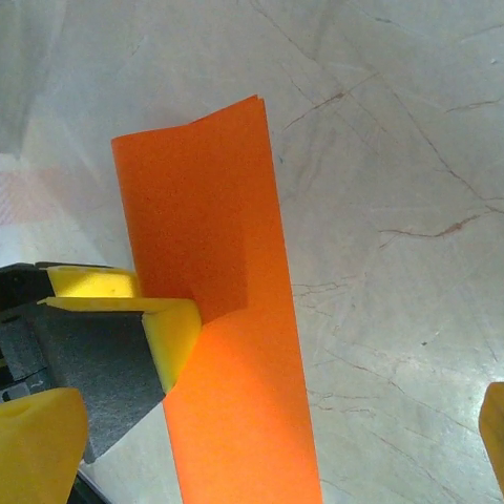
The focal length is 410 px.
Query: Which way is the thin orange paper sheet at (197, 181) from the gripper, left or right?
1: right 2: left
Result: 2
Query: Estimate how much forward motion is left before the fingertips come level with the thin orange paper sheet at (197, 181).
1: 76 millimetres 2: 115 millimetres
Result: 2
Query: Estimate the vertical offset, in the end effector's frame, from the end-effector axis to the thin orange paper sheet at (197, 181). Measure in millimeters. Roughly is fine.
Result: 19 millimetres up
